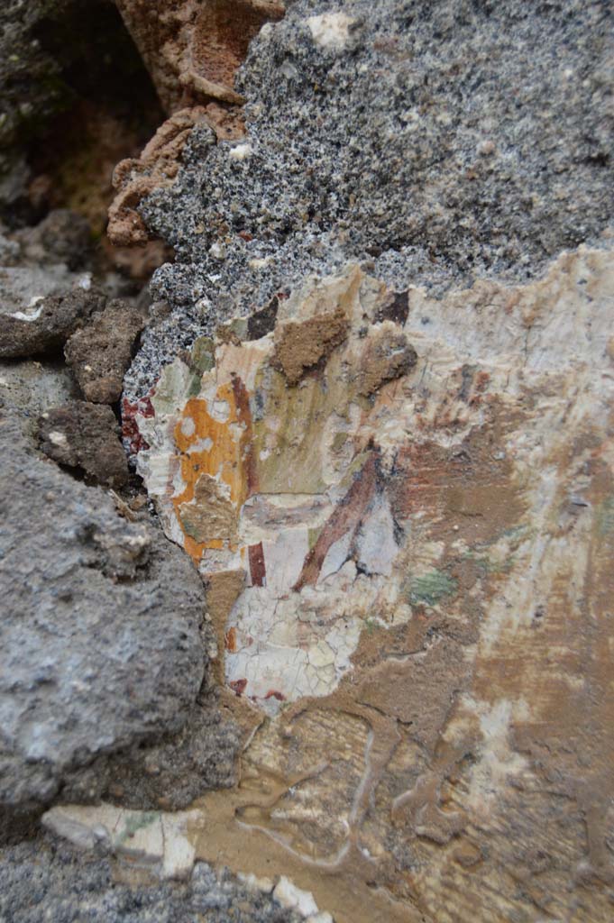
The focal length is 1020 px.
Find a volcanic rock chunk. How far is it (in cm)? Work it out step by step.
Location: (105, 351)
Edge pixels: (87, 398), (123, 301)
Apparent size = √((123 − 87)² + (398 − 301)²) = 103 px
True size ≈ 3.7 cm
Distance = focal length × true size ÷ apparent size = 1020 × 3.7 ÷ 103 = 36.6 cm
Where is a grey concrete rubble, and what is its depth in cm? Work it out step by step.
Location: (85, 441)
Edge pixels: (45, 411), (127, 475)
Apparent size = √((127 − 45)² + (475 − 411)²) = 104 px
True size ≈ 3.5 cm
Distance = focal length × true size ÷ apparent size = 1020 × 3.5 ÷ 104 = 34.3 cm
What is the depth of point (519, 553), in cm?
31.9
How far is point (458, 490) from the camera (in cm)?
32.5
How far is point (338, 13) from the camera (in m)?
0.341
